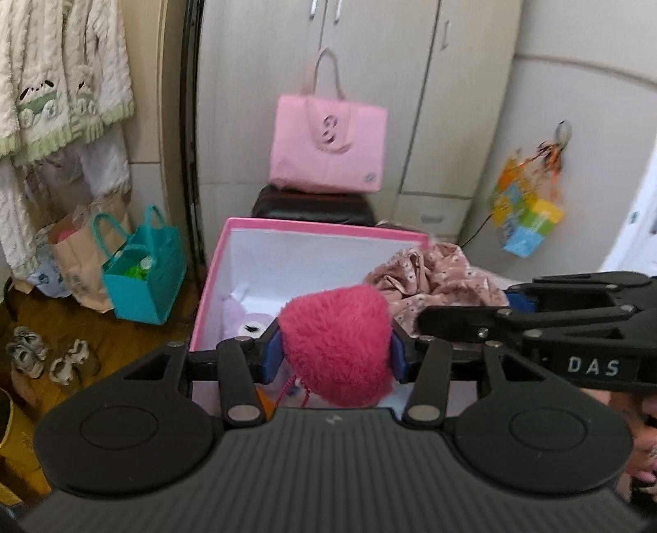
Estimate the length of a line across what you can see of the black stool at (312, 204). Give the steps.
Real span ≈ 34.8 cm
Opposite edges: (256, 200), (373, 209)
Apparent span = √((373 − 256)² + (209 − 200)²) = 117 px
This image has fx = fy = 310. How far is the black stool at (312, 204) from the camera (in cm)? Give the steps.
Depth = focal length × real span / apparent span = 310 × 34.8 / 117 = 92.2 cm
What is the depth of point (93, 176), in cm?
80.5
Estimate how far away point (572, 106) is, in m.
0.622
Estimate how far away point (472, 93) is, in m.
0.891
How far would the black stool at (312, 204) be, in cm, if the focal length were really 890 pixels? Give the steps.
Depth = focal length × real span / apparent span = 890 × 34.8 / 117 = 264.7 cm
